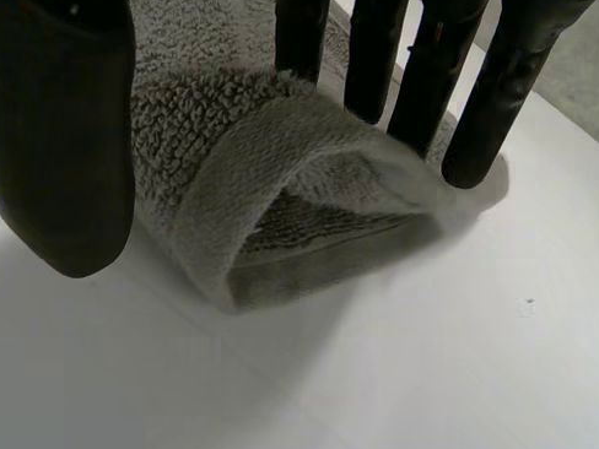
Along the viewing direction, how far away is point (467, 418) (centimeters)? Digits only.
16.9
Let me check the distance from point (163, 420) to point (20, 427). Use centimeters. Digits only.
3.1
Give me the range from the camera to point (350, 341). Use centimeters. Digits only.
16.4
Give me the depth of point (183, 329). Use centimeters. Digits only.
13.6
What's the straight distance from point (467, 418) over to point (183, 329) (centimeters)? Digits only.
10.5
Is point (43, 290) nearer the camera than point (273, 286), or is it the reverse?
point (43, 290)
Work out how far point (20, 427) is from the camera's viewpoint. Use centimeters. Digits only.
10.1
How far is it from point (350, 341) over to point (273, 286) (centimeters)? Digits only.
3.3
